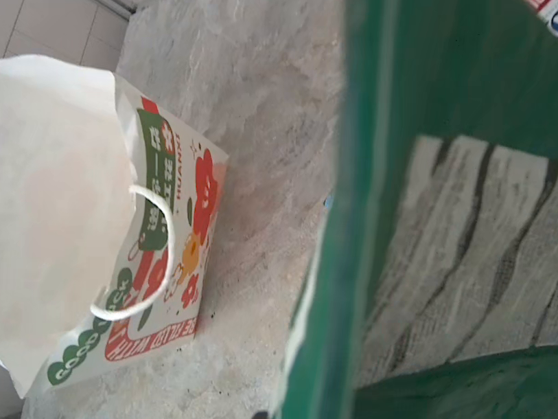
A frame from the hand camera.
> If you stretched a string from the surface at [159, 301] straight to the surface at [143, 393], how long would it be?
0.243 metres
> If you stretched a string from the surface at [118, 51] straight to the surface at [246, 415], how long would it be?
0.729 metres
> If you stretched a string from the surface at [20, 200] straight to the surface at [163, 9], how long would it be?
0.510 metres
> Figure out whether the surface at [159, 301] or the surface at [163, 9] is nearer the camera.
The surface at [159, 301]
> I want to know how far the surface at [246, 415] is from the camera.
0.473 metres
